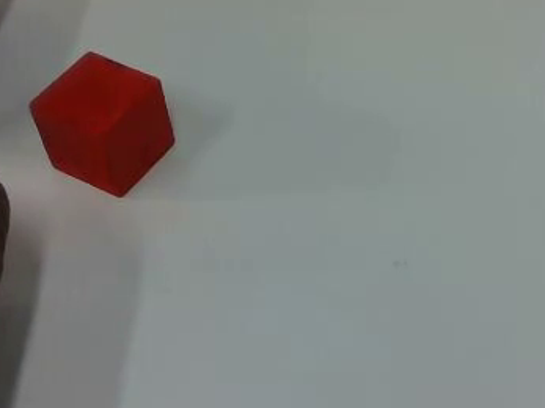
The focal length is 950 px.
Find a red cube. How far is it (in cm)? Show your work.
Position in the image: (102, 123)
Opposite edges: (58, 168), (151, 75)
Span in pixels = sqrt((151 - 58)**2 + (168 - 75)**2) = 132 px
Real span ~ 7.5 cm
Distance from the camera = focal length * real span / span in pixels = 950 * 7.5 / 132 = 54.0 cm
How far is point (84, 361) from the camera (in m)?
0.457
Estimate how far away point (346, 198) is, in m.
0.519
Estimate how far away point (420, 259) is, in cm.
49.0
